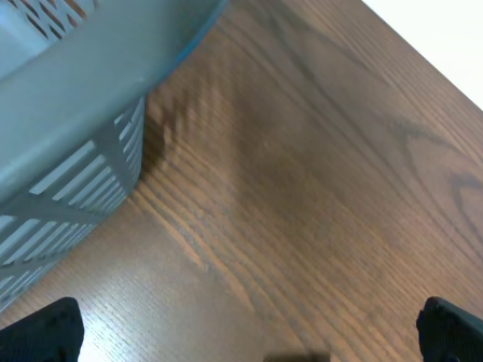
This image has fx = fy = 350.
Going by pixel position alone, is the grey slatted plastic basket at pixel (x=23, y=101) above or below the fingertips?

Above

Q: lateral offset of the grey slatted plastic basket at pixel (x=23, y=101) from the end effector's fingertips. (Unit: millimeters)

51mm left

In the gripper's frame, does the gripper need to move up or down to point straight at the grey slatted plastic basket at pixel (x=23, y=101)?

Up

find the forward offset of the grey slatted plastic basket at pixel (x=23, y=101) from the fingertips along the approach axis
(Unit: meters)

Roughly 0.011m

